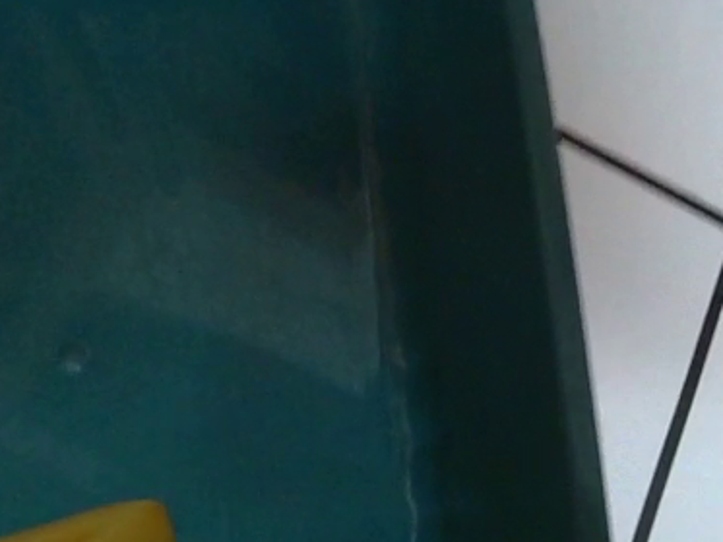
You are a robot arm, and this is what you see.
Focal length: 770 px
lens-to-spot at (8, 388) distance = 16.2 cm
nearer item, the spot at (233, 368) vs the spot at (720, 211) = the spot at (233, 368)
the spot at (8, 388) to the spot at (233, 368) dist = 4.4 cm
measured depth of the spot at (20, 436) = 16.0 cm
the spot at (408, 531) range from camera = 16.4 cm
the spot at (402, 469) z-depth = 16.7 cm
